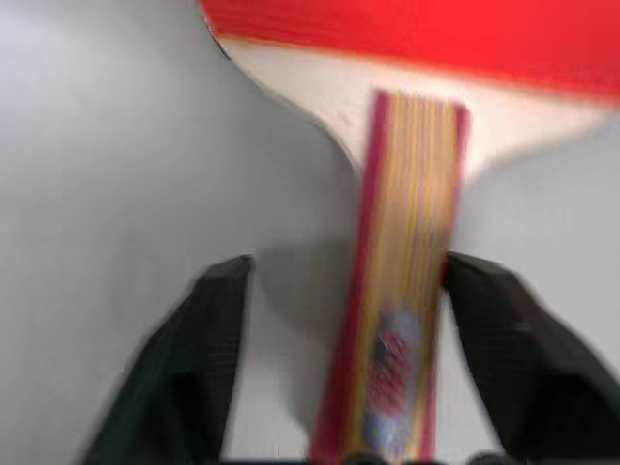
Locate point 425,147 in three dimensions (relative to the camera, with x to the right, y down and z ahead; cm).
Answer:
(3.2, -2.3, 10.2)

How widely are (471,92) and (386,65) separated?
29 mm

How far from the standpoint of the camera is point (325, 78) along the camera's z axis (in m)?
0.118

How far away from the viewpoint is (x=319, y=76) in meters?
0.118

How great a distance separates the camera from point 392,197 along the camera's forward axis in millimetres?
98

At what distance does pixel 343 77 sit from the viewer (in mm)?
117

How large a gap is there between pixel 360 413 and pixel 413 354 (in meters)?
0.019

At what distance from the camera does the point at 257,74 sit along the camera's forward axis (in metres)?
0.118

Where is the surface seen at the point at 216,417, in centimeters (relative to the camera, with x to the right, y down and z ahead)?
(-1.6, 3.3, 6.8)

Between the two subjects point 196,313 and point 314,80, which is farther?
point 314,80

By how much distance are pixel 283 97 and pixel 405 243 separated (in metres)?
0.059

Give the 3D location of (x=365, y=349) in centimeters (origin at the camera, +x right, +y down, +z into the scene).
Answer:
(1.5, 2.9, 9.5)

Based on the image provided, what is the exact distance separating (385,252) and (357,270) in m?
0.010

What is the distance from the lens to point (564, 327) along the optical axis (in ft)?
0.232

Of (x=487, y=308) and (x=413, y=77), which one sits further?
(x=413, y=77)

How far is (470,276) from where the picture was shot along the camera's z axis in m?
0.087

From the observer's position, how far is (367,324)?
3.91 inches

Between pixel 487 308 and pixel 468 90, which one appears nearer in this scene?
pixel 487 308

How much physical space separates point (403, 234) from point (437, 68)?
0.061 metres

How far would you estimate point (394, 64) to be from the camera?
0.119 m
